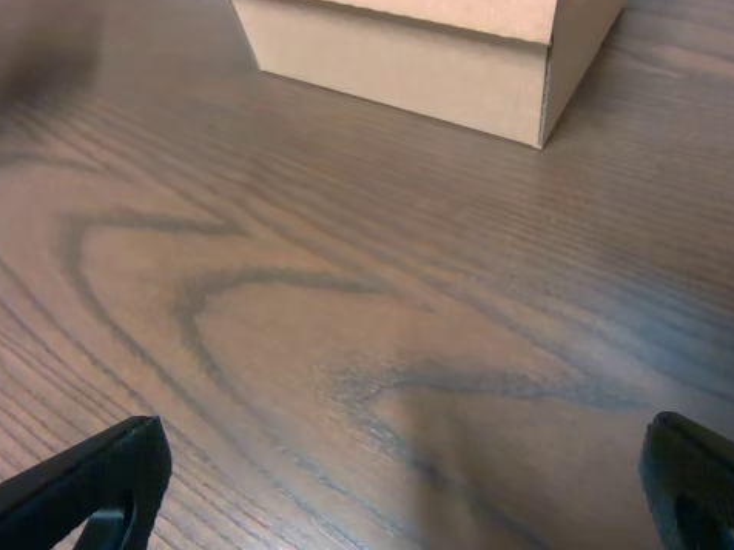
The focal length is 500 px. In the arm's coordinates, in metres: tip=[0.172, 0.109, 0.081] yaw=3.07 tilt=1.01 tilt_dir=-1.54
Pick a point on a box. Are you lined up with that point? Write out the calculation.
Box: at (472, 59)
Spot straight below the gripper: (445, 517)
Gap right in the picture ≈ 0.025 m
Gap up in the picture ≈ 0.182 m
Picture right, in the arm's axes = (cos(yaw), sin(yaw)) = (cos(3.07), sin(3.07)) = (-0.997, 0.072)
Picture up, in the arm's axes = (-sin(yaw), cos(yaw)) = (-0.072, -0.997)
Move = gap right × picture right + gap up × picture up = 0.025 × (-0.997, 0.072) + 0.182 × (-0.072, -0.997) = (-0.038, -0.180) m
Target = tip + move = (0.172, 0.109) + (-0.038, -0.180) = (0.134, -0.071) m
Length of the move = √((-0.038)² + (-0.180)²) = 0.184 m
Lined up (within 0.02 m)? 0.184 ≥ 0.02, so no
